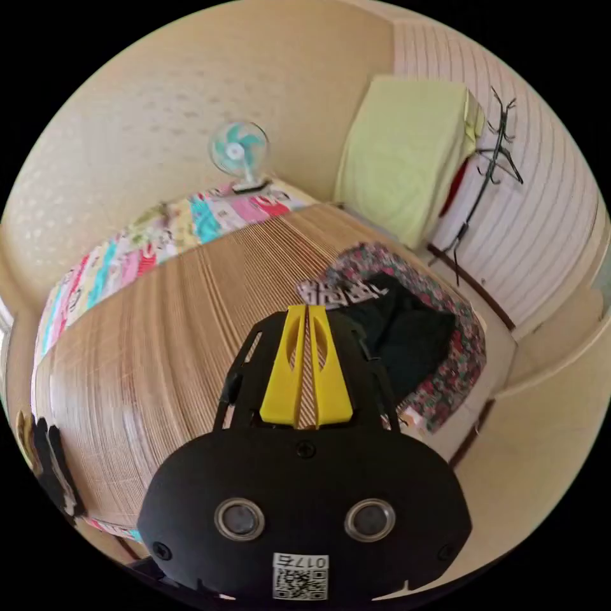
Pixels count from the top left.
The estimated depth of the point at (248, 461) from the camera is 0.040 metres.
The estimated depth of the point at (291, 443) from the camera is 0.046 metres.
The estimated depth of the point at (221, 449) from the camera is 0.042 metres.
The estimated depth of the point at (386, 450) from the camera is 0.042 metres.
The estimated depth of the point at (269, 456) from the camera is 0.042 metres.
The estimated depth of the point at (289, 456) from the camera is 0.043 metres.
